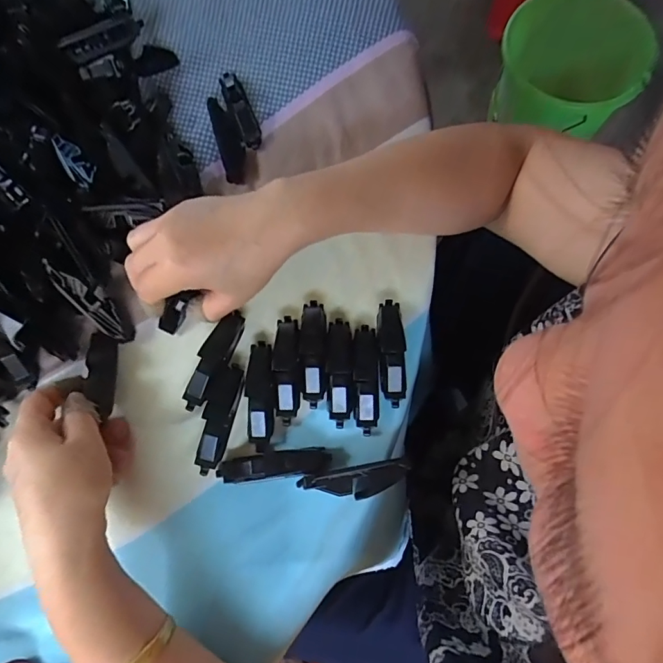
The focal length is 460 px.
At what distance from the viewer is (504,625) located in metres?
0.25

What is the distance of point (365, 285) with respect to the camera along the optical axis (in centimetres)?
37.8

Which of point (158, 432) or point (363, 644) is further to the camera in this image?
point (363, 644)

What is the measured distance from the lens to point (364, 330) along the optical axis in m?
0.36

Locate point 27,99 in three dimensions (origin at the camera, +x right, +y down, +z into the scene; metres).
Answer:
(-0.237, -0.179, 0.383)

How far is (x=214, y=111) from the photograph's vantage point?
42.0 centimetres

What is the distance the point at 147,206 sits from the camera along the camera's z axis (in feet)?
1.16

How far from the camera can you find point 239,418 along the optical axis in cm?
34.3

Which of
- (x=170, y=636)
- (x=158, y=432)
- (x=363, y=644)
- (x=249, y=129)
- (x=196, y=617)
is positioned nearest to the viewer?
(x=170, y=636)

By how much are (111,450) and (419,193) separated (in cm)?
28.9

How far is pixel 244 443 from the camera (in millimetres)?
339

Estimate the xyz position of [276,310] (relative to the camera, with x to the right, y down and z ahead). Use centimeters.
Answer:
(-4.3, -1.6, 36.9)

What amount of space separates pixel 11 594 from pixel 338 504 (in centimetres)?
23.4

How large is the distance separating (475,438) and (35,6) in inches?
20.64

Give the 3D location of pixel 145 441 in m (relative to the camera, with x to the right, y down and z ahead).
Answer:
(-0.137, 0.082, 0.337)

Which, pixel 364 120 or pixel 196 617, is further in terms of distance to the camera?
pixel 364 120

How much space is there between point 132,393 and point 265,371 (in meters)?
0.10

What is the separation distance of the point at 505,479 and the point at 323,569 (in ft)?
0.49

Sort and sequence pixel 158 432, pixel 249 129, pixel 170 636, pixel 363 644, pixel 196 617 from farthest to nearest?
pixel 363 644 → pixel 249 129 → pixel 158 432 → pixel 196 617 → pixel 170 636

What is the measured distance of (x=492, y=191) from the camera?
34.8 centimetres

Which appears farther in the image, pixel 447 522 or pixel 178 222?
pixel 447 522

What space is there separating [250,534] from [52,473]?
5.17 inches

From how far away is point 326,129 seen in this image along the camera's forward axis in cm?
40.5
